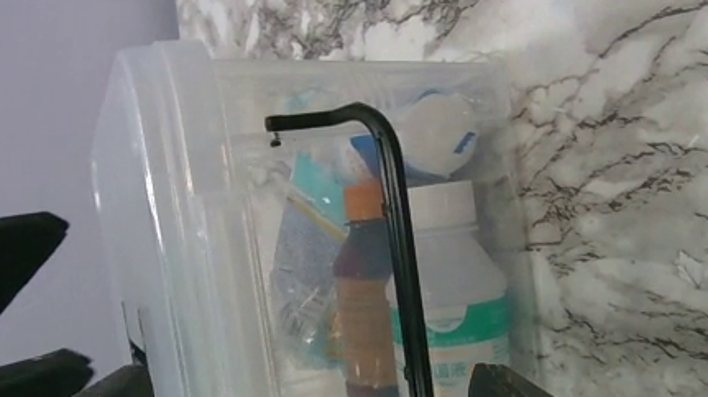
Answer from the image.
### Determine whether the gripper is lined up with the black handle at pixel column 357, row 112 to a tolerance of 1 centimetre.
A) No
B) Yes
A) No

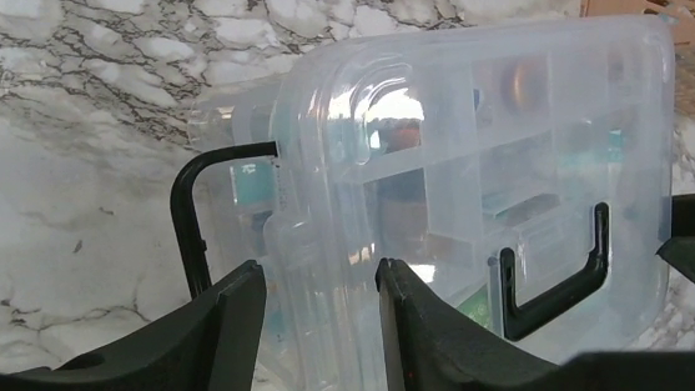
### Determine whether the gripper is lined up with the black handle at pixel column 527, row 317 to a tolerance of 4.6 centimetres.
A) Yes
B) No
B) No

